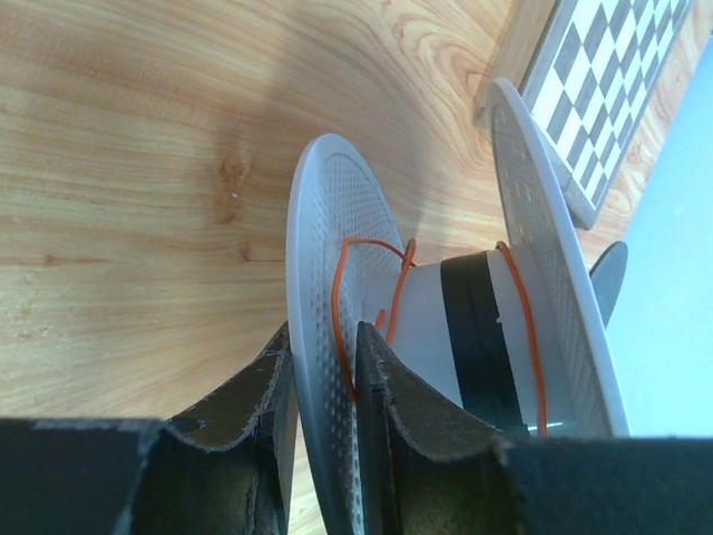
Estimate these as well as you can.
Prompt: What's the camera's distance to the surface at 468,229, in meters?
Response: around 0.357 meters

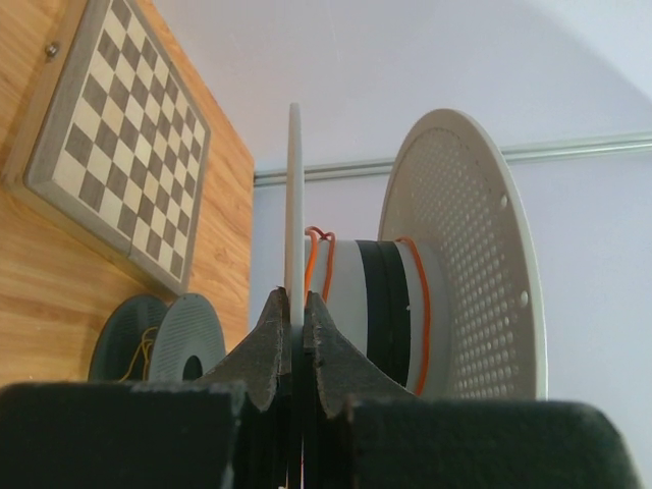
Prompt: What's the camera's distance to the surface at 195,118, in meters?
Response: around 0.642 meters

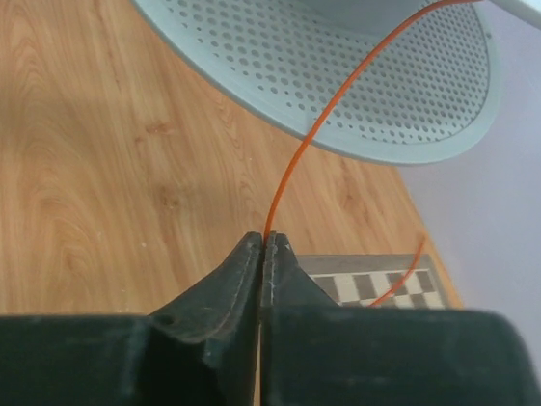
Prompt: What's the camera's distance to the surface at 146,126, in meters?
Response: around 0.445 meters

